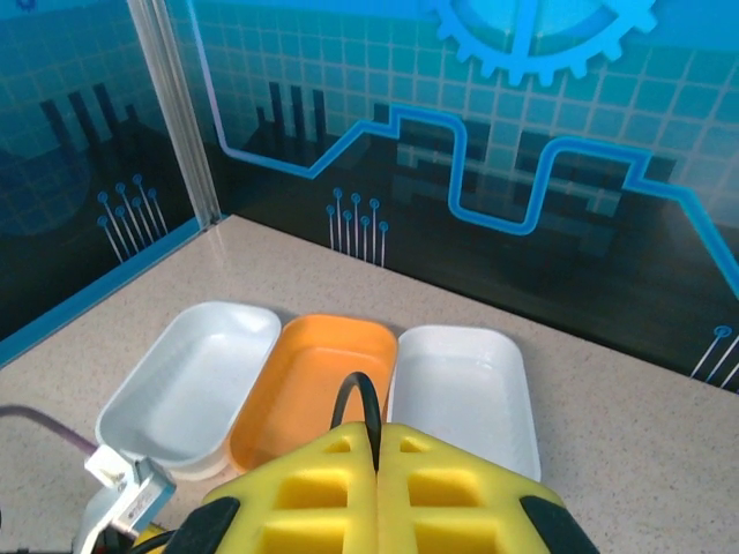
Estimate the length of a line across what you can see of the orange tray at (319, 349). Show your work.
Real size ≈ 20.8 cm
Opposite edges: (243, 406), (397, 342)
Apparent size = √((397 - 243)² + (406 - 342)²) = 167 px
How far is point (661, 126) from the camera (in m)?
0.49
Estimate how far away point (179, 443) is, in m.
0.56
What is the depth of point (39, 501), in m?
0.51
